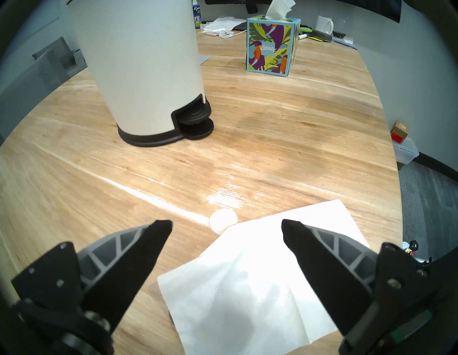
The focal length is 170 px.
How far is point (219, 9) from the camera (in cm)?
96.2
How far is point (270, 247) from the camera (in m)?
0.18
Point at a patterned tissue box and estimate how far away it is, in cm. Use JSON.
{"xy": [271, 47], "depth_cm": 38.2}
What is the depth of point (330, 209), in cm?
19.8
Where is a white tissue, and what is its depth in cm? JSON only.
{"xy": [248, 285], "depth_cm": 15.8}
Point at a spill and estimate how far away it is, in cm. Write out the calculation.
Location: (222, 217)
Opposite edges: (210, 227), (234, 211)
Span in pixels = sqrt((234 - 210)^2 + (227 - 211)^2) = 29 px
Real span: about 3.3 cm
Distance = focal length * real span / span in pixels = 170 * 3.3 / 29 = 19.3 cm
